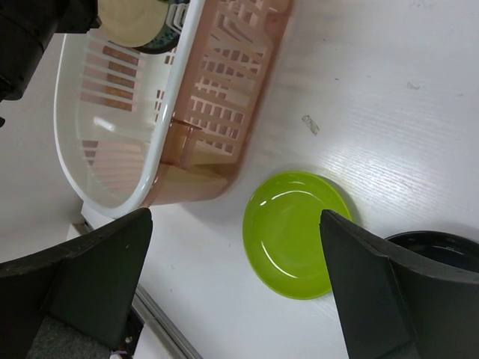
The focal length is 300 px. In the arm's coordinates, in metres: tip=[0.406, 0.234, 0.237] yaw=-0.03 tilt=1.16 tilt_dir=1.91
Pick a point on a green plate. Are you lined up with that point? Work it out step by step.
Green plate: at (281, 238)
Going straight down, the gripper lands at: (368, 219)
Gap right in the picture: about -0.104 m
Gap up in the picture: about -0.023 m
Picture right, in the arm's axes = (cos(yaw), sin(yaw)) = (cos(-0.03), sin(-0.03)) = (1.000, -0.030)
Picture up, in the arm's axes = (-sin(yaw), cos(yaw)) = (0.030, 1.000)
Move = gap right * picture right + gap up * picture up = -0.104 * (1.000, -0.030) + (-0.023) * (0.030, 1.000) = (-0.105, -0.020) m
Goal = tip + move = (0.406, 0.234) + (-0.105, -0.020) = (0.301, 0.214) m
Length of the move = sqrt((-0.105)^2 + (-0.020)^2) = 0.107 m
Lined up (within 0.02 m)? 0.107 >= 0.02, so no
